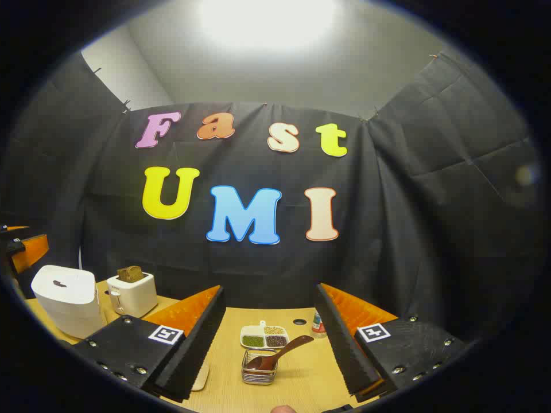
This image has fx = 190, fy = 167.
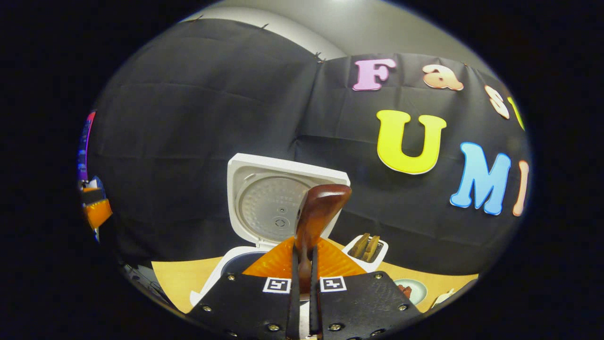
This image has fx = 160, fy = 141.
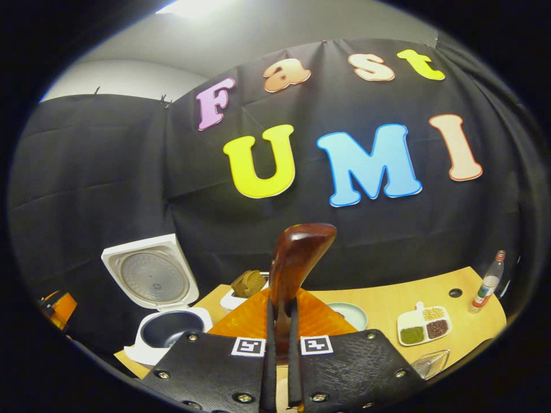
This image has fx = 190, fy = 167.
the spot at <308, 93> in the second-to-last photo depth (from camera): 1070 mm.
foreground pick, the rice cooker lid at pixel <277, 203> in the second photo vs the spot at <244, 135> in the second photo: The rice cooker lid at pixel <277, 203> in the second photo.
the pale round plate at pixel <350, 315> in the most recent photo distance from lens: 440 mm.
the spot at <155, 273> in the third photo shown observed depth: 368 mm.
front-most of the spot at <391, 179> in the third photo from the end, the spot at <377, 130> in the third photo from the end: The spot at <391, 179> in the third photo from the end.
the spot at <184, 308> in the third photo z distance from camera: 396 mm.
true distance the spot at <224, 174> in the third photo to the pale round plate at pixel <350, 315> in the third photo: 835 mm.
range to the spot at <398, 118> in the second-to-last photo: 584 mm.
